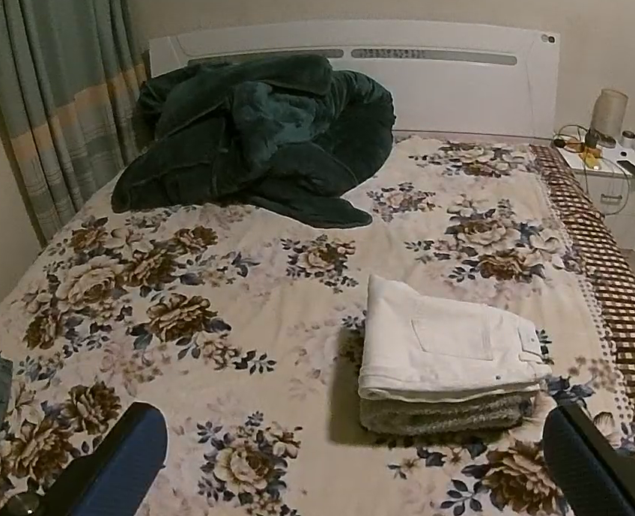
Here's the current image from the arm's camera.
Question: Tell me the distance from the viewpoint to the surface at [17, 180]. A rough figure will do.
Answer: 139 centimeters

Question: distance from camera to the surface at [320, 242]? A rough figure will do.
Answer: 121 centimeters

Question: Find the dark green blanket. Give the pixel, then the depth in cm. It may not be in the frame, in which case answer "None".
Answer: [266, 138], 131 centimeters

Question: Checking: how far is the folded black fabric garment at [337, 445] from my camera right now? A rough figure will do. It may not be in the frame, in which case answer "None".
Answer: None

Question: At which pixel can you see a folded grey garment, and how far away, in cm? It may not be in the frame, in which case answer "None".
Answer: [446, 413], 67 centimeters

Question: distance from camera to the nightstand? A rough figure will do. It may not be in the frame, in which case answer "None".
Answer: 152 centimeters

